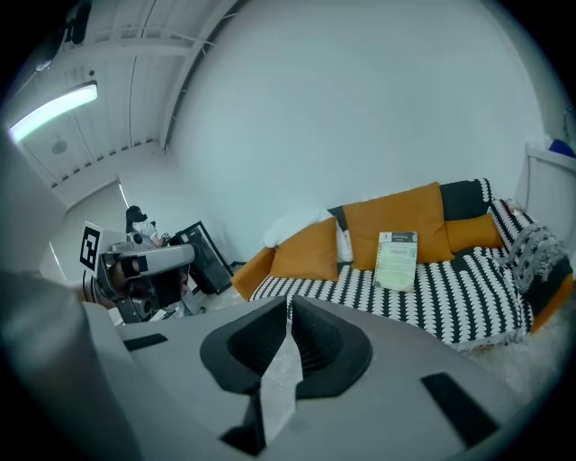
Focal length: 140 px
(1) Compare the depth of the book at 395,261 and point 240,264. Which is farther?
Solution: point 240,264
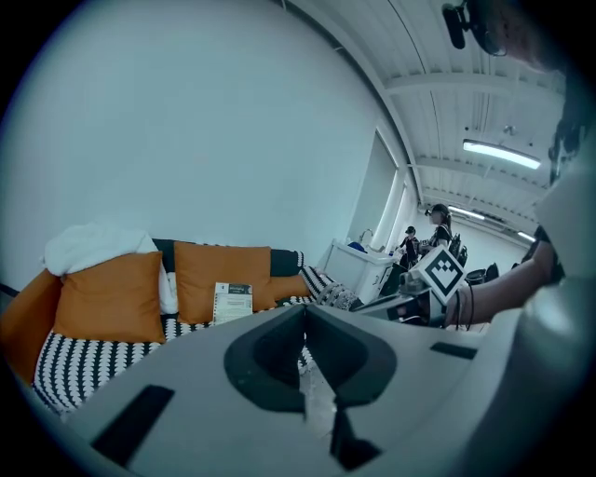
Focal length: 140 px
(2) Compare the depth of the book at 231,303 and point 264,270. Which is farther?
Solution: point 264,270
